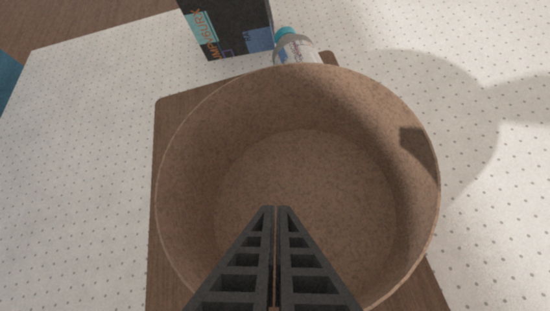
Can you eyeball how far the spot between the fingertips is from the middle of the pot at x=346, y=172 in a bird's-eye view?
5.0 cm
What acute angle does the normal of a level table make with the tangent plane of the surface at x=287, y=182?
90 degrees
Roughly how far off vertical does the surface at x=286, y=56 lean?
61 degrees
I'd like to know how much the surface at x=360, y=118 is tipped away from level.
89 degrees
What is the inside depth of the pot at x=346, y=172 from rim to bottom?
9.8 cm
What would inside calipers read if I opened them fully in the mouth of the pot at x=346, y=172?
18.6 cm
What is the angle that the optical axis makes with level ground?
61 degrees
